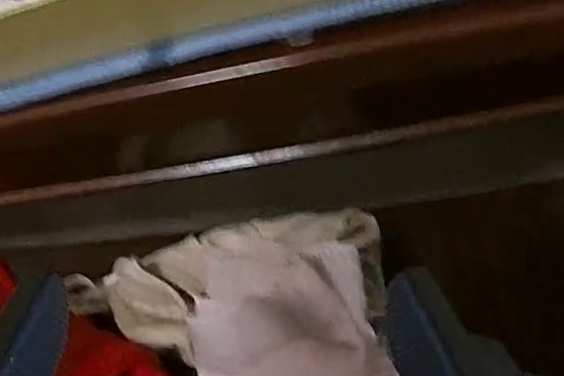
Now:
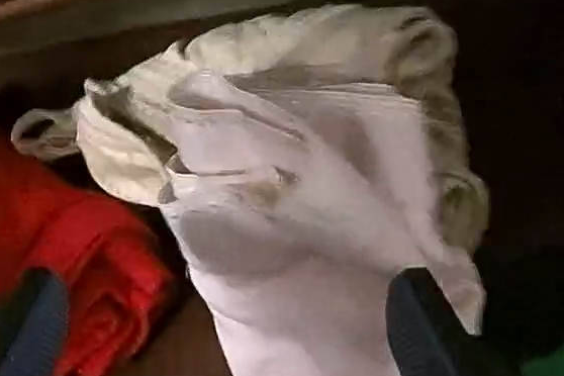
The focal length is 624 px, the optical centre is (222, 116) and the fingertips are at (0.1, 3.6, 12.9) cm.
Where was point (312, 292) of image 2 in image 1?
[286, 372]
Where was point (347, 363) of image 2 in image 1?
out of view
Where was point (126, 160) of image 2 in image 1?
[150, 311]
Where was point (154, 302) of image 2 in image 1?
out of view
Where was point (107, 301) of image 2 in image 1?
out of view
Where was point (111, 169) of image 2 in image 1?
[136, 319]
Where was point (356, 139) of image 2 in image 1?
[323, 273]
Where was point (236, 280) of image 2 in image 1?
[235, 366]
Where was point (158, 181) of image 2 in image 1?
[168, 328]
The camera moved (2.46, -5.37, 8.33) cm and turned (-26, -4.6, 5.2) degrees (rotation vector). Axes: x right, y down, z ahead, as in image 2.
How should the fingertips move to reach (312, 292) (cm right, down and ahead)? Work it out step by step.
In image 1: (286, 372)
Lens distortion: noticeable, but triangulation still works here
Without the rotation = (286, 372) rotated by (26, 4.6, -5.2) degrees = (341, 69)
Parallax in y = 69 - 292 = -223 px
Pixels from centre = 69 - 116 = -47 px
Depth = (focal length * move down - pixels from centre * move ahead) / parallax = (624 * (-5.37) - (-47) * 8.33) / (-223) = (-3350.88 - (-391.51)) / (-223) = -2959.37 / (-223) = 13.3 cm
Right of the camera ~ 2.0 cm
Down from the camera ~ 3.9 cm
Offset = (right, down, depth) - fingertips = (2.0, 3.9, 13.3) - (0.1, 3.6, 12.9) = (1.9, 0.3, 0.4) cm
Is that point where the fingertips would close? yes
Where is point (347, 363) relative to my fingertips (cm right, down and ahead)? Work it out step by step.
In image 1: out of view, so can't triangulate
Depth by eye ~ 13.7 cm
Right of the camera ~ 2.9 cm
Down from the camera ~ 5.8 cm
Offset = (right, down, depth) - fingertips = (2.9, 5.8, 13.7) - (0.1, 3.6, 12.9) = (2.8, 2.2, 0.8) cm
Is that point where the fingertips would close? no
